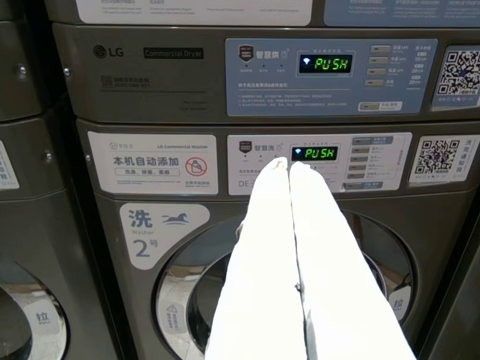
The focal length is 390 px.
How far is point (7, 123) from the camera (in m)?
0.563
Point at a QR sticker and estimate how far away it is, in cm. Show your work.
Pixel: (465, 64)
Opposite edges: (462, 95), (464, 51)
Span in the image = √((464 − 462)² + (95 − 51)²) = 44 px
Physical span ≈ 6.2 cm
Depth = focal length × physical span / span in the image = 390 × 6.2 / 44 = 55.0 cm
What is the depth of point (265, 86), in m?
0.533
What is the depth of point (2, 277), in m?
0.730
